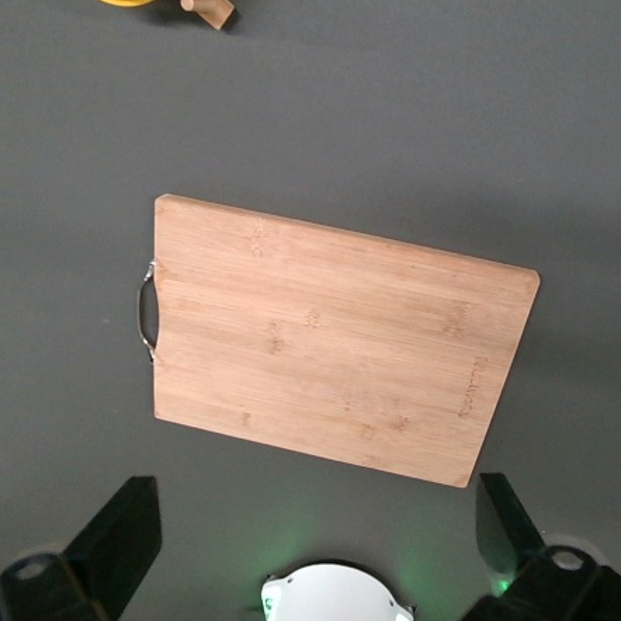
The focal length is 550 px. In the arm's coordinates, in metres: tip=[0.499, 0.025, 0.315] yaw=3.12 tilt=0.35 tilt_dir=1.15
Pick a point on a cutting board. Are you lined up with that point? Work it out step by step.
Cutting board: at (319, 340)
Spot straight below the gripper: (395, 224)
Gap right in the picture ≈ -0.067 m
Gap up in the picture ≈ -0.106 m
Picture right, in the arm's axes = (cos(yaw), sin(yaw)) = (cos(3.12), sin(3.12)) = (-1.000, 0.022)
Picture up, in the arm's axes = (-sin(yaw), cos(yaw)) = (-0.022, -1.000)
Move = gap right × picture right + gap up × picture up = -0.067 × (-1.000, 0.022) + (-0.106) × (-0.022, -1.000) = (0.069, 0.105) m
New position = tip + move = (0.499, 0.025) + (0.069, 0.105) = (0.568, 0.130) m
Distance to move = √(0.069² + 0.105²) = 0.126 m
Lined up (within 0.02 m)? 0.126 ≥ 0.02, so no
